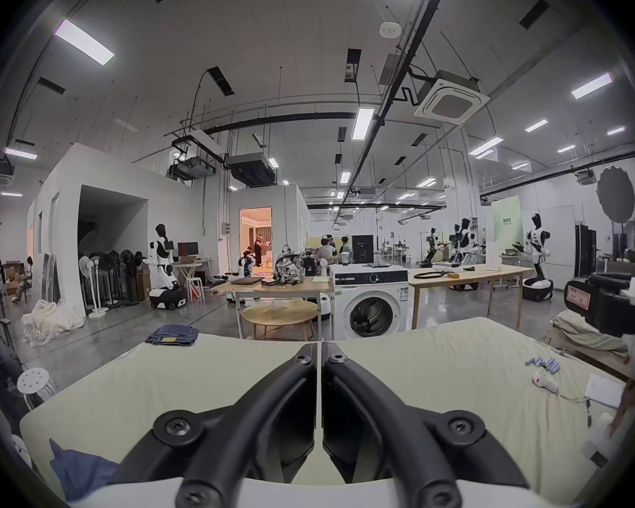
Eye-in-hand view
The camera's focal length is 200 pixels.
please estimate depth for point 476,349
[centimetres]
It's roughly 64.0 cm from the lens.

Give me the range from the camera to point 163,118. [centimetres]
404.6 cm from the camera.

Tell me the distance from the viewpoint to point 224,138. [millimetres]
Close to 5160 mm.

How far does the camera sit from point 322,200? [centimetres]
868.4 cm or so.

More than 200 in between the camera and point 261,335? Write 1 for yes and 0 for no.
0

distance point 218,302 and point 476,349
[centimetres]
Estimated: 402.8 cm.

